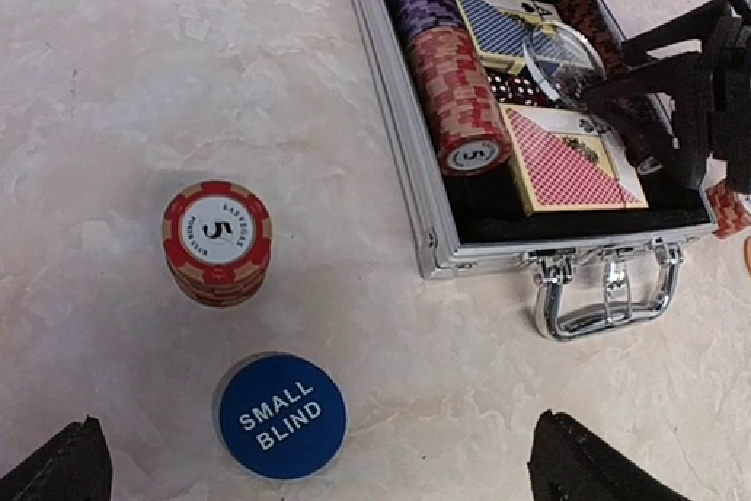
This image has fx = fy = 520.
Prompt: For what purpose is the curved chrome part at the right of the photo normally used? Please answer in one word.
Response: Carrying

Prompt: Is the red deck located at 566,155 inside 370 millimeters of the manipulator's finger tips? True or false?
Response: True

Prompt: How much further along its pointing direction must the tool tip go to reach the level of the blue SMALL BLIND button located at 281,417 in mm?
Response: 66 millimeters

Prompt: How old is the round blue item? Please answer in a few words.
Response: Its age cannot be determined.

Prompt: What lateral offset separates the blue SMALL BLIND button located at 281,417 from the gripper's fingertips in mm?
Response: 12 millimeters to the left

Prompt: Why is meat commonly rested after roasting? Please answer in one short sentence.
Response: Resting helps the meat retain its juices when it is carved.

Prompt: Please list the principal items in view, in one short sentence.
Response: The photo shows an open silver case holding poker chips, playing cards and dice, with a stack of red chips and a blue marker beside it.

